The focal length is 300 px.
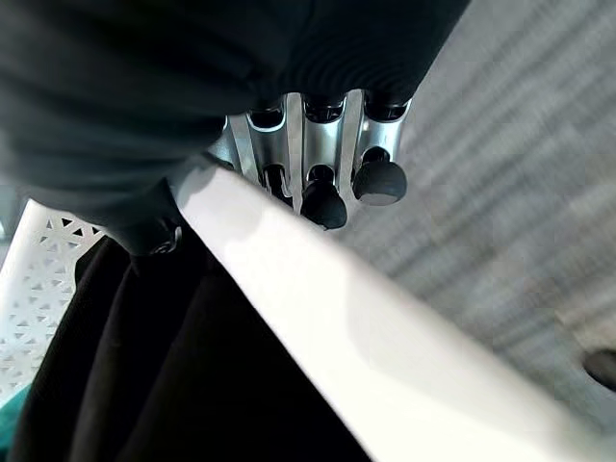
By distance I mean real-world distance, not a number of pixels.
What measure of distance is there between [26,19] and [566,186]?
2.483ft

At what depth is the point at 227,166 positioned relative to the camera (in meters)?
0.075

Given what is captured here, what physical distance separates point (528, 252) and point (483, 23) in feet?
1.622

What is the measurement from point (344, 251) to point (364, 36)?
0.153 ft

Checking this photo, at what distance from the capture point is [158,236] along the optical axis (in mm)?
86

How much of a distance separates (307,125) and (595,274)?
0.683 m

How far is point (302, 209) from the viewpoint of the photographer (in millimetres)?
127

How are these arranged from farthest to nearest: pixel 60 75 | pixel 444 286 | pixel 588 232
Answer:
pixel 444 286 → pixel 588 232 → pixel 60 75

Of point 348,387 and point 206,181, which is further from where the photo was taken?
point 206,181

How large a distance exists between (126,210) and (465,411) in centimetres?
8.2

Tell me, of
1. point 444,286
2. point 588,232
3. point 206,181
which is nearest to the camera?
point 206,181

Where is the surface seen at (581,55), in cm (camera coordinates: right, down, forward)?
(52.3, -34.5, 53.8)

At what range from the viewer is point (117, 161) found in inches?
2.45

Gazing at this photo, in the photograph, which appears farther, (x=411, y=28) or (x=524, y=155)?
(x=524, y=155)

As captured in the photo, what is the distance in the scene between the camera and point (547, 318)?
583 millimetres

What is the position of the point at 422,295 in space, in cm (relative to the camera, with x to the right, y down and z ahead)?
(31.3, 12.0, 74.1)

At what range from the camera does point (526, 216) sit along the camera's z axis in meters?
0.603

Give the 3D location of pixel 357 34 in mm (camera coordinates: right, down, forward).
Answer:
(13, -44, 63)

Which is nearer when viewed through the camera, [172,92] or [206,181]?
[172,92]

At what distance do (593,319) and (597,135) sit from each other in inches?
12.90

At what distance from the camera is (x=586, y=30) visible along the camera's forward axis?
0.530 m

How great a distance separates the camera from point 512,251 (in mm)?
620

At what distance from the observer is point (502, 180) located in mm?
631
